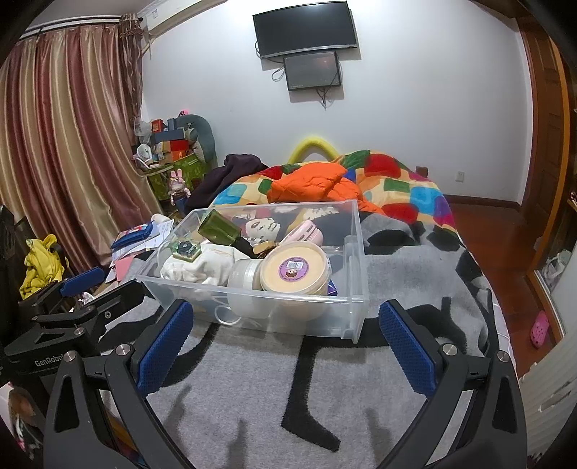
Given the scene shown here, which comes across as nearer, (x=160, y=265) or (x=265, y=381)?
(x=265, y=381)

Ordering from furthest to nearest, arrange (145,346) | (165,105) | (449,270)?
1. (165,105)
2. (449,270)
3. (145,346)

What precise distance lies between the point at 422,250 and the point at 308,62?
1.586m

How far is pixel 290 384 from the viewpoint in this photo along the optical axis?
17.6cm

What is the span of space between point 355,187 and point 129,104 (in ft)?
7.348

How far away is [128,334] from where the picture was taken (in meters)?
0.233

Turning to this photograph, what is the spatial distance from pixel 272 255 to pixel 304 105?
166.3cm

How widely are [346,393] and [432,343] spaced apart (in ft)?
0.445

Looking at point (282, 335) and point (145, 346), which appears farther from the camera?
point (282, 335)

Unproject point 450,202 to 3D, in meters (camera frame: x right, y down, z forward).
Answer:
(1.507, -0.332, 1.592)

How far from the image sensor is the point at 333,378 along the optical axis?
175 mm

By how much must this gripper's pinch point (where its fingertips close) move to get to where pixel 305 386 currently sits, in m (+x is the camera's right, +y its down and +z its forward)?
(0.019, 0.099, 0.043)

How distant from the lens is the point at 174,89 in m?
1.571

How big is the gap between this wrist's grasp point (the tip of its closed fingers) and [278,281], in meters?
0.073

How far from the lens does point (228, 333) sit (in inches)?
9.18

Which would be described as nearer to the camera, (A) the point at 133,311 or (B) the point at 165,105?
(A) the point at 133,311

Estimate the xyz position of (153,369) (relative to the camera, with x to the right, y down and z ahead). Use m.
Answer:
(-0.049, 0.048, 0.062)

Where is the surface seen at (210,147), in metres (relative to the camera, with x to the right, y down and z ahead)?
(-0.627, -0.791, 1.719)

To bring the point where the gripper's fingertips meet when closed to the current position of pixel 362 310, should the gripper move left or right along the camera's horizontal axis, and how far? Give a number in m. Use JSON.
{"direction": "right", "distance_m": 0.062}

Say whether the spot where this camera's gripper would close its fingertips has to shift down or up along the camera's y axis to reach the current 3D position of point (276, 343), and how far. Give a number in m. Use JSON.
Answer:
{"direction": "down", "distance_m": 0.072}

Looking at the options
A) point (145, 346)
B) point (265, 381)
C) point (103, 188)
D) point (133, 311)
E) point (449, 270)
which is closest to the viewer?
point (145, 346)

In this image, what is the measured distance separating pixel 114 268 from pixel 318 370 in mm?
892

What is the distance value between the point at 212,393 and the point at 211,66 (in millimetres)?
2118

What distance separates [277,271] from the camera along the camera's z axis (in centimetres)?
21.2

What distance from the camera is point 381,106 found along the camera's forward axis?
1349 mm

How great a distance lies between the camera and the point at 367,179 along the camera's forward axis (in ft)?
2.615

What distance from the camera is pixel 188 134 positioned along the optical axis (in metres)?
1.633
